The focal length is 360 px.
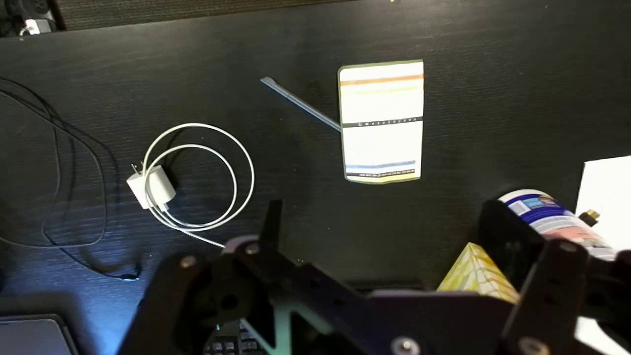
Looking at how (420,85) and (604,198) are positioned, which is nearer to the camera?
(420,85)

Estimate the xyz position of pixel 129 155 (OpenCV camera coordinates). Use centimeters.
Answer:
(-24.2, -3.0, 46.8)

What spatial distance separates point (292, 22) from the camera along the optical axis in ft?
1.341

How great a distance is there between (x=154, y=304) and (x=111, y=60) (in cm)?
42.1

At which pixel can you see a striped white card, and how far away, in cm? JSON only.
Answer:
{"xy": [381, 123], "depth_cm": 45.3}

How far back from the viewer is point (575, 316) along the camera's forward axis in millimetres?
81

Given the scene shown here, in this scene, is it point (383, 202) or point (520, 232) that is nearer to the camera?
point (520, 232)

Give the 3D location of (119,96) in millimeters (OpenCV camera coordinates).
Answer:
(-239, -99, 438)

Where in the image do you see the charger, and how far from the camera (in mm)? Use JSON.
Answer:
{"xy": [153, 188], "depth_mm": 459}

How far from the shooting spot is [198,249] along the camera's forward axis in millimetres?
532

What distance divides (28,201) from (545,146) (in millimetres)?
697

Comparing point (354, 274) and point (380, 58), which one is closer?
point (380, 58)

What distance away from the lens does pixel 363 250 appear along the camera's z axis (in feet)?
1.766

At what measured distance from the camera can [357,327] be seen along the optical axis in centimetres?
7.4

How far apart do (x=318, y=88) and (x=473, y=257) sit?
1.027 ft

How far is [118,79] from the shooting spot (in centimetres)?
43.0

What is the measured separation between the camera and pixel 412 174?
19.10 inches

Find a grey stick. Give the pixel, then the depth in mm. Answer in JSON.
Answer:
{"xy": [300, 104], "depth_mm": 443}

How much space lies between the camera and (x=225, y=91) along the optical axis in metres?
0.437

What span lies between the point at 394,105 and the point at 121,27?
12.90 inches
